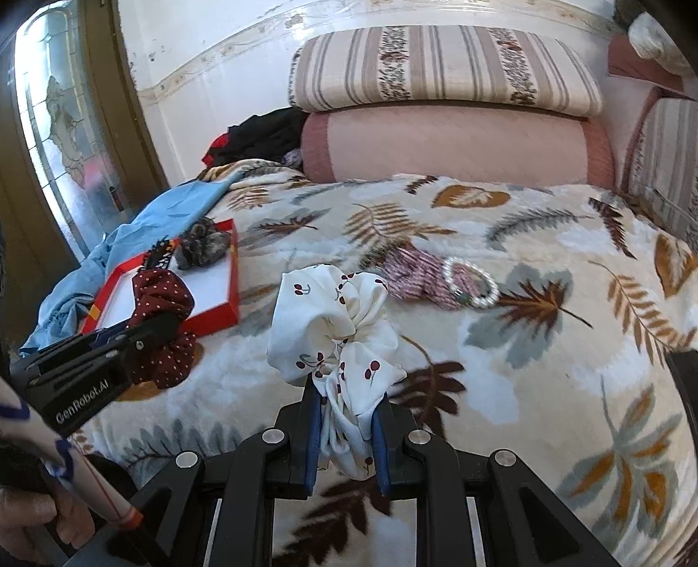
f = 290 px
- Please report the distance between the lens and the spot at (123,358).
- 4.1 in
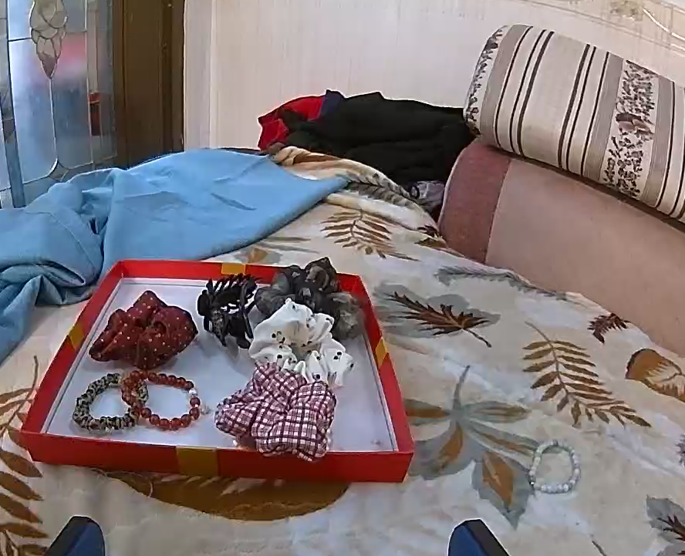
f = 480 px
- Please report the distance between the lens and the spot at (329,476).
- 11.3 in
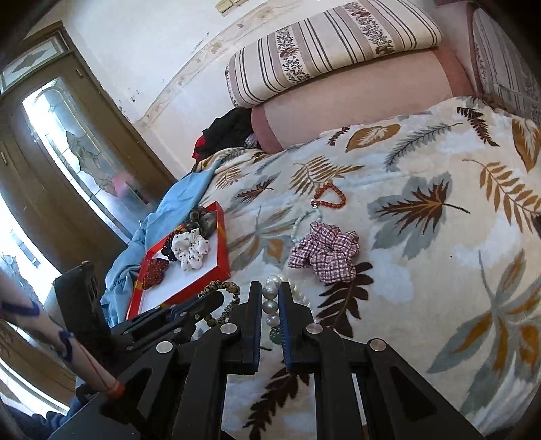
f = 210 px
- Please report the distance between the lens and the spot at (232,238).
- 15.9 in
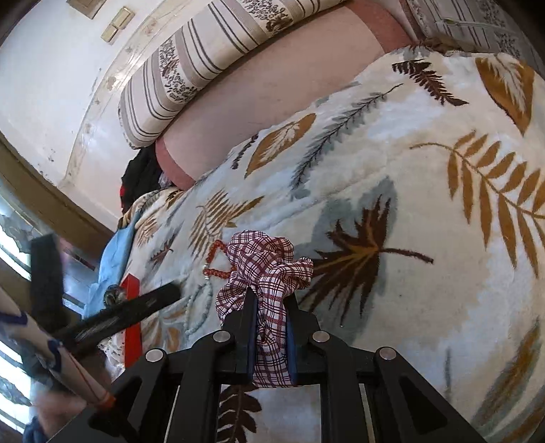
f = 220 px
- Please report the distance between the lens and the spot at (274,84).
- 16.8 in
